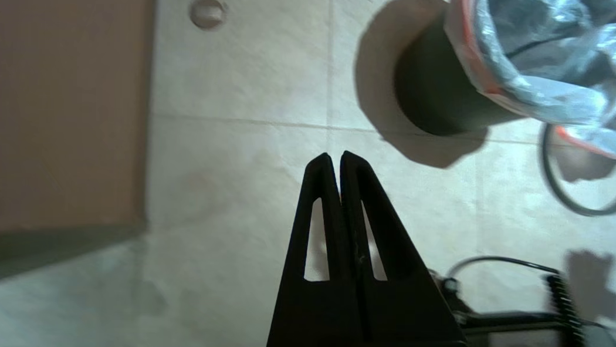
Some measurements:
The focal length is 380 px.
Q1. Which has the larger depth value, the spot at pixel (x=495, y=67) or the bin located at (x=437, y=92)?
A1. the bin located at (x=437, y=92)

